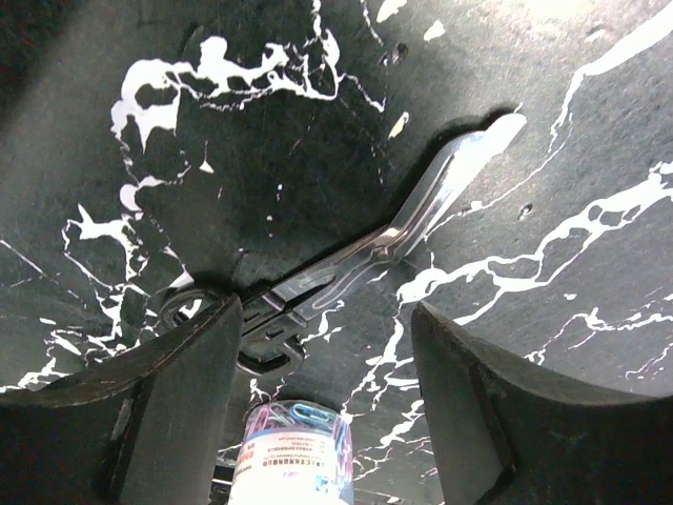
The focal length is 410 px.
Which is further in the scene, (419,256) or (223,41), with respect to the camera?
(419,256)

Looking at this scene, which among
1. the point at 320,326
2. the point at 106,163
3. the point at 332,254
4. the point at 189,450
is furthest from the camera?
the point at 320,326

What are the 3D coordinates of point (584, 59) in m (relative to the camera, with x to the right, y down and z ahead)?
(0.062, -0.048, 0.099)

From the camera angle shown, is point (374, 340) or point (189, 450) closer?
point (189, 450)

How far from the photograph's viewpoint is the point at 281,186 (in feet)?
0.411

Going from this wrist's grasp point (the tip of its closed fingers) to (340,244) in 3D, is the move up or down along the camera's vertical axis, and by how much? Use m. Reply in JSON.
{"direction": "up", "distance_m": 0.023}

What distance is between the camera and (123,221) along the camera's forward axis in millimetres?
135

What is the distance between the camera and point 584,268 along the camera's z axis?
0.145m

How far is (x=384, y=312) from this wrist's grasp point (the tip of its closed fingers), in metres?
0.027

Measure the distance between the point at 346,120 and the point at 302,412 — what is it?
14.3 centimetres

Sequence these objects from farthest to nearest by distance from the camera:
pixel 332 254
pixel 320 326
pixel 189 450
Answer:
pixel 320 326 > pixel 332 254 > pixel 189 450

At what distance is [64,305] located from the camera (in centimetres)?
16.3

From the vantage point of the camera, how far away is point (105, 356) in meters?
0.185

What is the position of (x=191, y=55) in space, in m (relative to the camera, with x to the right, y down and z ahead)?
(-0.034, -0.049, 0.100)

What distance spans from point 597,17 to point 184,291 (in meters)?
0.149

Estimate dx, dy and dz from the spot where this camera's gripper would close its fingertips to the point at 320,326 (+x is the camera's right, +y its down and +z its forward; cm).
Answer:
(-0.2, 1.0, 2.0)

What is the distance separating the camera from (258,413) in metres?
0.205

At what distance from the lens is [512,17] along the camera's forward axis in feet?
0.308

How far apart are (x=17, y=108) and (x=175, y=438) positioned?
97 mm

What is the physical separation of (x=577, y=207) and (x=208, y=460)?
0.436 feet

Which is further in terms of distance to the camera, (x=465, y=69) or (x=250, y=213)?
(x=250, y=213)

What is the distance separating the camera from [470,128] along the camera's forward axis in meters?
0.112

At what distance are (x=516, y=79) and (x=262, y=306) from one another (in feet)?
0.361

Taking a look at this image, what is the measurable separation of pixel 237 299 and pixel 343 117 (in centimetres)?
7.2

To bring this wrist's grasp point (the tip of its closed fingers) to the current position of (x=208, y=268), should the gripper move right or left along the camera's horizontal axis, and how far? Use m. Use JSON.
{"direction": "left", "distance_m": 0.041}

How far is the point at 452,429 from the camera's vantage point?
9.9cm

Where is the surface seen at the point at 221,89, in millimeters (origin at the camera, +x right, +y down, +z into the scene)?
(-28, -43, 106)
